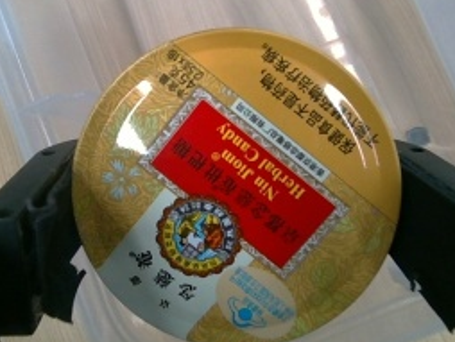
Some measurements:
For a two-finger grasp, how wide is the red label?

1.3 centimeters

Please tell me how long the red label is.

I make the red label about 3.2 centimeters.

